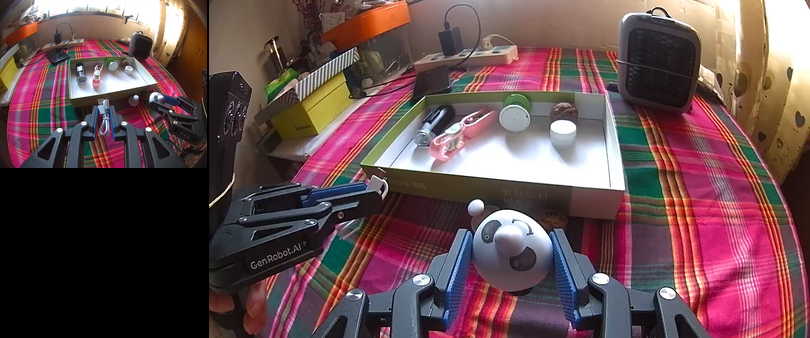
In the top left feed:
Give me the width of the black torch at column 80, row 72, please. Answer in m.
about 0.025 metres

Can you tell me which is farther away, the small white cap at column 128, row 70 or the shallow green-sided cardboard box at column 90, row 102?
the small white cap

